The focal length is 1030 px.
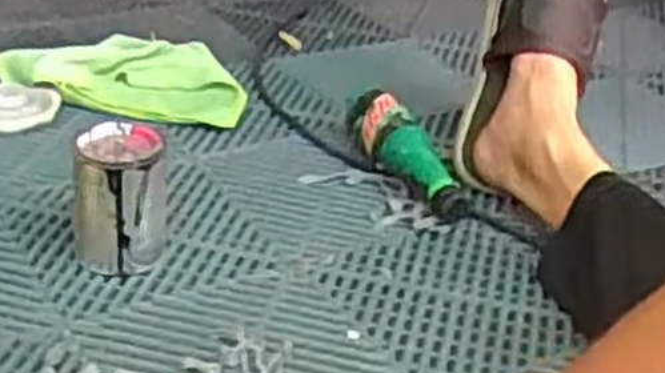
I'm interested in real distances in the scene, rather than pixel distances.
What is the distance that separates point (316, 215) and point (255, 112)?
18.8 centimetres

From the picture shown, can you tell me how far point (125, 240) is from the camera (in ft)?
2.694

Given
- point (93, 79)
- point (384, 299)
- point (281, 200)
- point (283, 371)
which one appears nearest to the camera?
point (283, 371)

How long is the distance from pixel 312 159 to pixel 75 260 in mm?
268

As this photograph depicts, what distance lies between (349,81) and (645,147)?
0.327 m

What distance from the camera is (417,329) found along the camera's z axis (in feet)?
2.642

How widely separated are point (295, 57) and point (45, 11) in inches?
12.70

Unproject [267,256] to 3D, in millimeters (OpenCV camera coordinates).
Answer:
(-55, 59, 864)

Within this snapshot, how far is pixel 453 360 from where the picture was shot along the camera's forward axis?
77.4 centimetres

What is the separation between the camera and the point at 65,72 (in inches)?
42.20

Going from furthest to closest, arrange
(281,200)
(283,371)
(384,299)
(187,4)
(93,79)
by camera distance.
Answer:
(187,4), (93,79), (281,200), (384,299), (283,371)

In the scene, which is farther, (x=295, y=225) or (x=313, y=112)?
(x=313, y=112)

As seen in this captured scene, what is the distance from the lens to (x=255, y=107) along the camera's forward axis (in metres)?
1.078

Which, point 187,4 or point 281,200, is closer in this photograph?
point 281,200

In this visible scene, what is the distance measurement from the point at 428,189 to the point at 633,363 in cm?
61.9

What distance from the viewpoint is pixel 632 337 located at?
0.987ft

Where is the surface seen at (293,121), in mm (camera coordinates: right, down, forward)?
(-40, -67, 1066)

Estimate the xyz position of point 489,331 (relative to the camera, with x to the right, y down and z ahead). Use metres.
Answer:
(0.123, 0.113, 0.807)

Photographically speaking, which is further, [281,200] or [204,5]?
[204,5]

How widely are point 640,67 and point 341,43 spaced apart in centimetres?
36.3

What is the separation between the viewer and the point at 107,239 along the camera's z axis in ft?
2.740

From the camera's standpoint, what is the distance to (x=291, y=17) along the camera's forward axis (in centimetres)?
132.0

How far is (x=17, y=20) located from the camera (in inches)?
48.82
